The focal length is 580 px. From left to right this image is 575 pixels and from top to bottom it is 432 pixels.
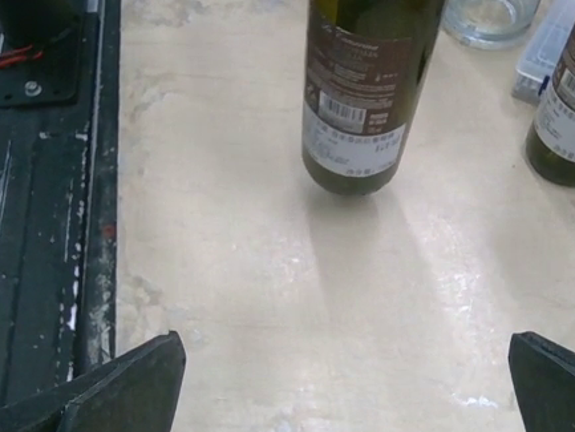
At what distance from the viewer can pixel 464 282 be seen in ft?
1.377

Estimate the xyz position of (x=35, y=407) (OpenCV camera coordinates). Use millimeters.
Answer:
(-39, 30, 96)

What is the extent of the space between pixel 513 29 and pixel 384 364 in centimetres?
36.1

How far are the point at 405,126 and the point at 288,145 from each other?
0.154 meters

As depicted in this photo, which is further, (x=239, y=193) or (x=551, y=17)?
(x=551, y=17)

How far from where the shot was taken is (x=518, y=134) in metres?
0.496

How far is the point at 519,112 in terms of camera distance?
0.511m

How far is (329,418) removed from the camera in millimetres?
373

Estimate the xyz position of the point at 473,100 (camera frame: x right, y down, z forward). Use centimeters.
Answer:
(17.4, -10.8, 52.1)

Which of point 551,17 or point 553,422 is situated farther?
point 551,17

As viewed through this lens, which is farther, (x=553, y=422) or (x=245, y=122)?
(x=245, y=122)

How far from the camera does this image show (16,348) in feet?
1.337

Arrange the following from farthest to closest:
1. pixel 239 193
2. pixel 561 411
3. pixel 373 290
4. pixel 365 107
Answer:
pixel 239 193
pixel 373 290
pixel 365 107
pixel 561 411

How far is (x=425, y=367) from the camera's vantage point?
1.265 ft

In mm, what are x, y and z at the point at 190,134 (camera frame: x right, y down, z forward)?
(-82, -71, 514)

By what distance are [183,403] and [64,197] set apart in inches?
7.78

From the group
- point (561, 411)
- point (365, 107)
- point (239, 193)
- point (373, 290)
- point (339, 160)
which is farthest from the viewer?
point (239, 193)

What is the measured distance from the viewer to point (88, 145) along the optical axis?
0.510 m

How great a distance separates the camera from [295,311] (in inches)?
16.33

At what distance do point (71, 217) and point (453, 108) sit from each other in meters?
0.338

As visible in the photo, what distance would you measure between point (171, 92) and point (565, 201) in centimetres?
36.1

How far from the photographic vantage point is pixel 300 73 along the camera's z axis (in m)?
0.550

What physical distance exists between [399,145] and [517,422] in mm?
197
